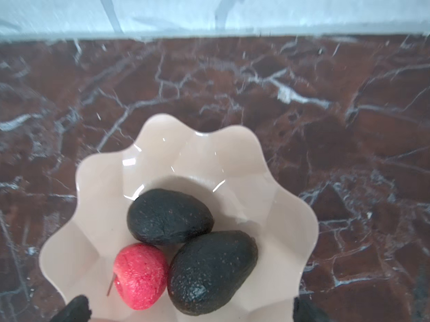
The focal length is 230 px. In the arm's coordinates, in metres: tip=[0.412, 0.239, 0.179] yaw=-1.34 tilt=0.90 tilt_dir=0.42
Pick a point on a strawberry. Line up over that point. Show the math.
Strawberry: at (140, 275)
Going straight down, the gripper lands at: (216, 294)
Gap right in the picture ≈ -0.069 m
Gap up in the picture ≈ 0.014 m
Picture right, in the arm's axes = (cos(yaw), sin(yaw)) = (cos(-1.34), sin(-1.34)) = (0.229, -0.973)
Picture up, in the arm's axes = (-sin(yaw), cos(yaw)) = (0.973, 0.229)
Move = gap right * picture right + gap up * picture up = -0.069 * (0.229, -0.973) + 0.014 * (0.973, 0.229) = (-0.002, 0.070) m
Target = tip + move = (0.412, 0.239) + (-0.002, 0.070) = (0.410, 0.309) m
Length of the move = sqrt((-0.002)^2 + 0.070^2) = 0.070 m
Already lined up (within 0.02 m)? 0.070 >= 0.02, so no
